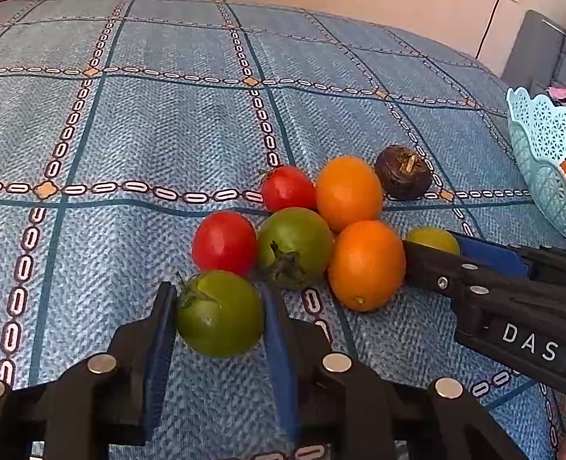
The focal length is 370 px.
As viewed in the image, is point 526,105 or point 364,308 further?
point 526,105

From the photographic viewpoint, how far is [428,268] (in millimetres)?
157

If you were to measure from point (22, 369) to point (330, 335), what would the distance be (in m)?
0.123

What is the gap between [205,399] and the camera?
124 millimetres

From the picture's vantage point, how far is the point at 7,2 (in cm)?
32.7

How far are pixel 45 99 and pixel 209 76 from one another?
12.9 cm

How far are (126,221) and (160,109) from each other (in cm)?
9.9

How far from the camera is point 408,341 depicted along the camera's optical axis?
16.1cm

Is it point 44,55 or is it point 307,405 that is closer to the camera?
point 307,405

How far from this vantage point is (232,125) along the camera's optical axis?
0.239 m

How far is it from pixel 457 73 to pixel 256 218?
0.389 metres

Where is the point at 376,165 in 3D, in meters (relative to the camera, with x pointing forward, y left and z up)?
(0.232, -0.061, 0.040)

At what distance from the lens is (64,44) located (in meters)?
0.255

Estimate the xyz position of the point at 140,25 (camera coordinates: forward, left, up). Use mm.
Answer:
(310, 135, 205)

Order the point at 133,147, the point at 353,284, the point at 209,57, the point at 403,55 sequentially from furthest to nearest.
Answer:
the point at 403,55 → the point at 209,57 → the point at 133,147 → the point at 353,284

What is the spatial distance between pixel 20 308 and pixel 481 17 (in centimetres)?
162.5

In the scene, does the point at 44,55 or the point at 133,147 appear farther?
the point at 44,55

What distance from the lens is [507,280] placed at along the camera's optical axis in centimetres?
11.6

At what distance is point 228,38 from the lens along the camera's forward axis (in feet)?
1.086

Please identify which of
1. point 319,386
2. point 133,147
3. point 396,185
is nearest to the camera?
point 319,386

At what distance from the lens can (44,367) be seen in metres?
0.108

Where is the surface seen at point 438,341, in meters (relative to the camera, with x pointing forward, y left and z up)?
(0.168, -0.079, -0.055)

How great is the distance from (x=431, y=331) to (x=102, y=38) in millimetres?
339
